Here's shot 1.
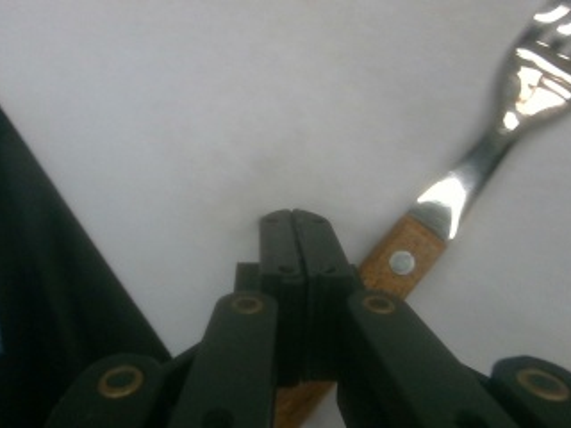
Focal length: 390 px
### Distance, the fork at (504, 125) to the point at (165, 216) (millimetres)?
103

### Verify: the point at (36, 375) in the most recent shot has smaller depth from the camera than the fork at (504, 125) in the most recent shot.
No

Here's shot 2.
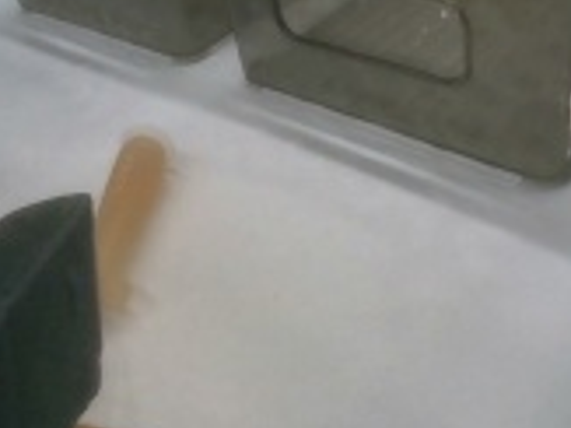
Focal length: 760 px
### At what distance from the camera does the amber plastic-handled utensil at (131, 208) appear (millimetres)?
280

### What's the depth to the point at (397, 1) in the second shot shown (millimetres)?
259

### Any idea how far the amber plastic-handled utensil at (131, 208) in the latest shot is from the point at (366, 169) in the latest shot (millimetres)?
87

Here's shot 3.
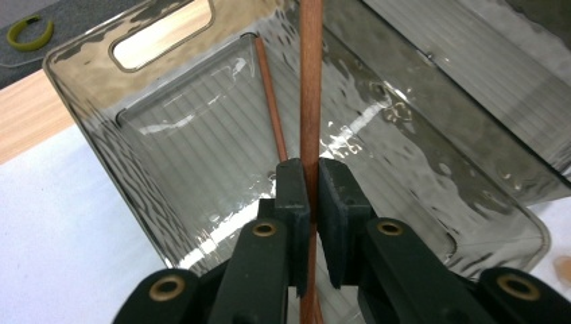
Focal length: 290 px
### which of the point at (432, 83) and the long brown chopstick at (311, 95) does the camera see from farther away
point at (432, 83)

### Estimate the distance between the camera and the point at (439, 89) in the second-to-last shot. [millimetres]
258

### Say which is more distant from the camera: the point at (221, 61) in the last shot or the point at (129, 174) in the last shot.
point at (221, 61) in the last shot

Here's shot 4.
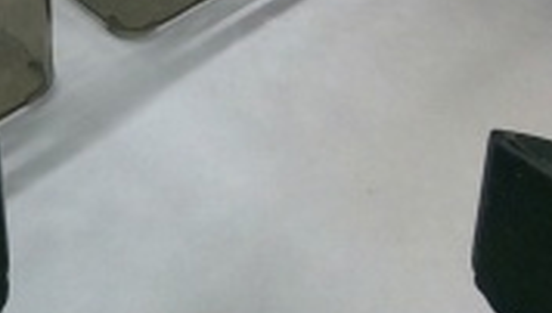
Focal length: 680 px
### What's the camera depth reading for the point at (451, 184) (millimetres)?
223

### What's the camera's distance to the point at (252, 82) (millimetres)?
235

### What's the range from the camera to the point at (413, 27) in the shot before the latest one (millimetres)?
279

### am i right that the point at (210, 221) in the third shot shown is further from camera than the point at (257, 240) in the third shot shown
Yes

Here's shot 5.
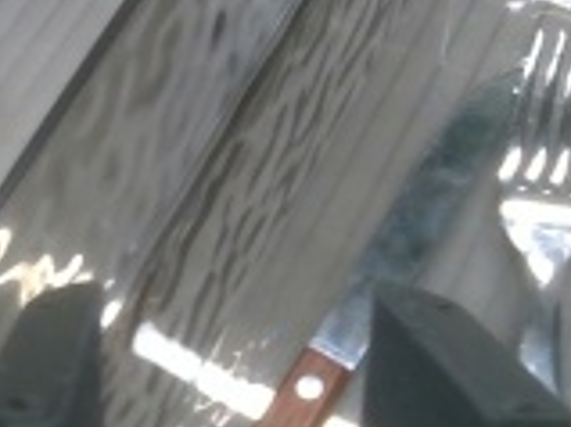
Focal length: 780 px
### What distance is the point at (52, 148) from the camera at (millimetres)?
154

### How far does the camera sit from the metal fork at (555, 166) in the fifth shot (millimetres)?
231

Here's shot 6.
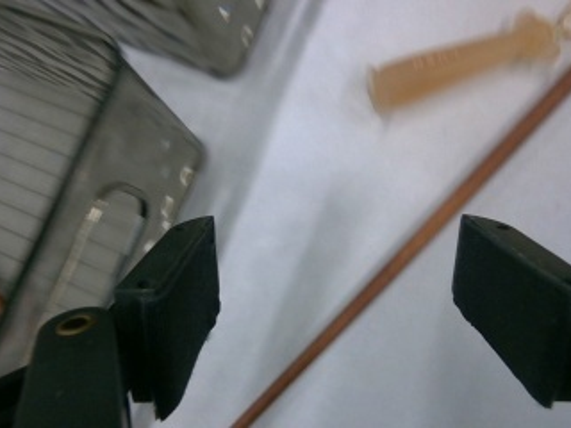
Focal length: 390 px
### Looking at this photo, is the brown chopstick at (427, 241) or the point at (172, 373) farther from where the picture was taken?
brown chopstick at (427, 241)

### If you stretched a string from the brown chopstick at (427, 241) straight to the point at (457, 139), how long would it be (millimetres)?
47

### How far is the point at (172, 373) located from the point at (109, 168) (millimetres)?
68

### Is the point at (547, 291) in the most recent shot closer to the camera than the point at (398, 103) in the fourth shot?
Yes

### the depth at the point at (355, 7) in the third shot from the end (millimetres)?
274

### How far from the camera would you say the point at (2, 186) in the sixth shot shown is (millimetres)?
187

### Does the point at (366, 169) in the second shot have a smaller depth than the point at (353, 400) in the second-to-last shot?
No

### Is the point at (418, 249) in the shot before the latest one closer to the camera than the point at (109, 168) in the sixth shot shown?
No

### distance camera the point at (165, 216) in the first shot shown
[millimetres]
119

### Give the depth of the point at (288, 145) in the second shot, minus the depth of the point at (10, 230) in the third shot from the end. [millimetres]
117

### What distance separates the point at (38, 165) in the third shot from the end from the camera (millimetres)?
194

